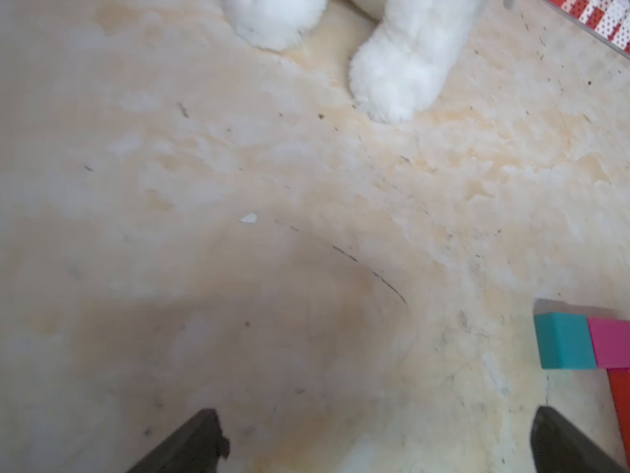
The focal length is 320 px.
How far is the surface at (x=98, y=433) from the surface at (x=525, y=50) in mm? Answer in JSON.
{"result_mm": 385}
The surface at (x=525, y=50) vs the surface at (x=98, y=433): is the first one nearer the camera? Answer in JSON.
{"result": false}
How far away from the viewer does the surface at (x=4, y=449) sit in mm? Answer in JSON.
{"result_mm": 116}
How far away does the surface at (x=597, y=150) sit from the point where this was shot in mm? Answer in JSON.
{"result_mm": 261}
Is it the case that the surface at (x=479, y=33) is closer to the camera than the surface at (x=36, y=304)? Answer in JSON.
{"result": false}
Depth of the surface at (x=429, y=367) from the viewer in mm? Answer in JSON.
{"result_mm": 155}
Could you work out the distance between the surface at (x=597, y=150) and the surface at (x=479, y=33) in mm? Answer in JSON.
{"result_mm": 149}
